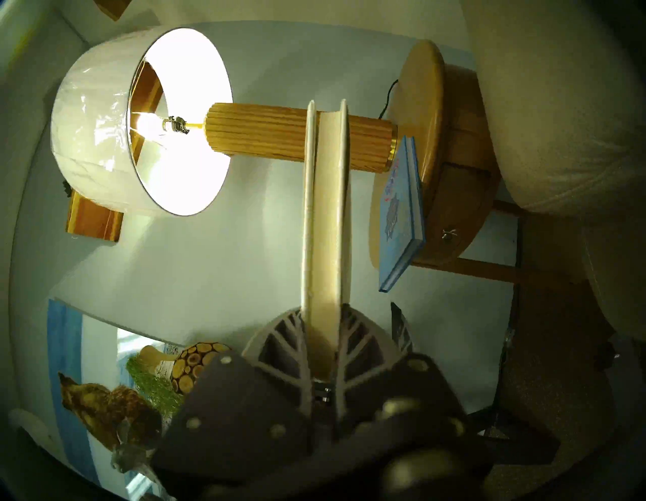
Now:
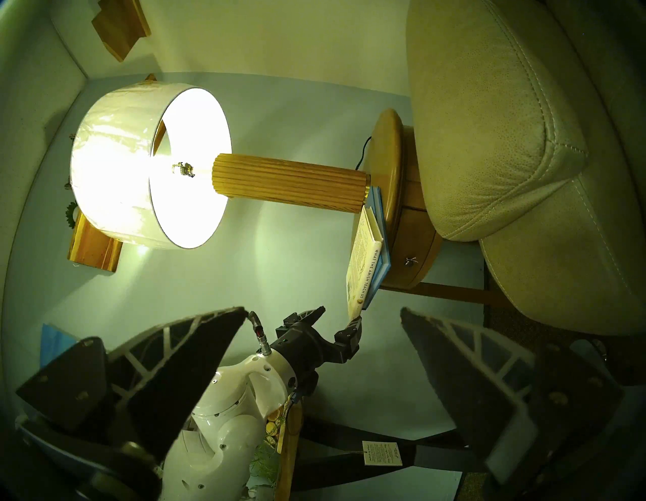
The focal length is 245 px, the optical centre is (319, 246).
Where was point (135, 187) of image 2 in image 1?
[114, 147]
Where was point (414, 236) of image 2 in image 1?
[457, 203]
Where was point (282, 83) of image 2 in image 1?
[292, 28]
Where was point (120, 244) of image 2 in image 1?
[120, 213]
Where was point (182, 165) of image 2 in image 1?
[173, 119]
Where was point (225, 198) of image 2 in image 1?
[227, 158]
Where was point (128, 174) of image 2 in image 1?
[105, 132]
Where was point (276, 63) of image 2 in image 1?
[286, 7]
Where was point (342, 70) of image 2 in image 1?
[360, 12]
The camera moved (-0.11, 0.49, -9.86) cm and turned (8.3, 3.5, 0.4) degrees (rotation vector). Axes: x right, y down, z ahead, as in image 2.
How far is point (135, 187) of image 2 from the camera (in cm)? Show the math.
Same point in image 1: (114, 147)
Lens distortion: too large to triangulate
Estimated depth ~ 47.7 cm
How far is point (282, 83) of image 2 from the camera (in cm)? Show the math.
Same point in image 1: (292, 28)
Lens distortion: too large to triangulate
Estimated depth ~ 123.1 cm
